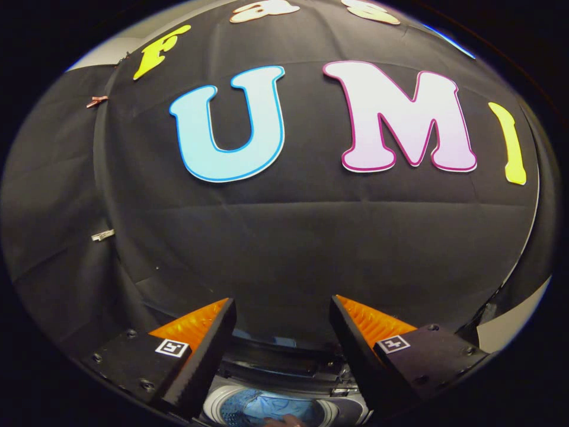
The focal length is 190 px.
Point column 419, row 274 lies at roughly 0.404 meters from the camera.
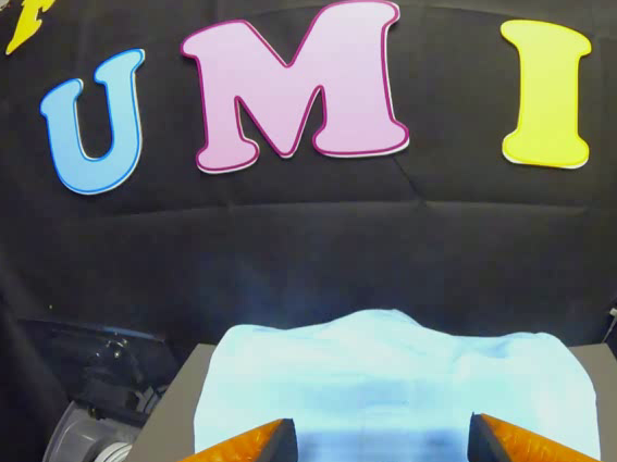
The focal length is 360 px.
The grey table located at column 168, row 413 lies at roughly 0.234 meters from the camera.
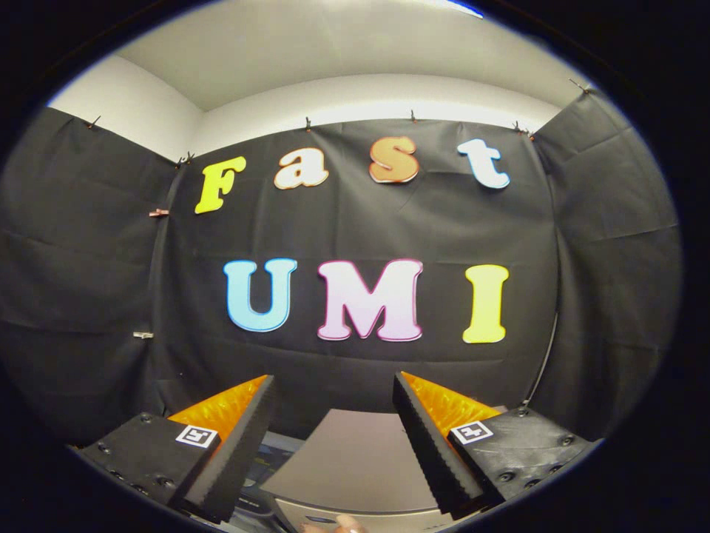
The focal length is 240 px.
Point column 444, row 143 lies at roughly 0.871 meters from the camera.
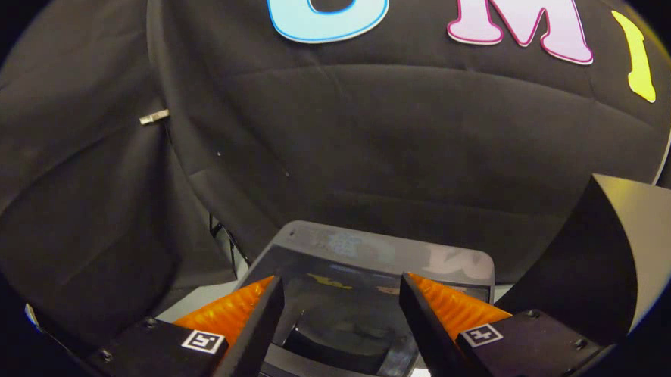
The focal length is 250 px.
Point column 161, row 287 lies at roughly 0.910 meters from the camera.
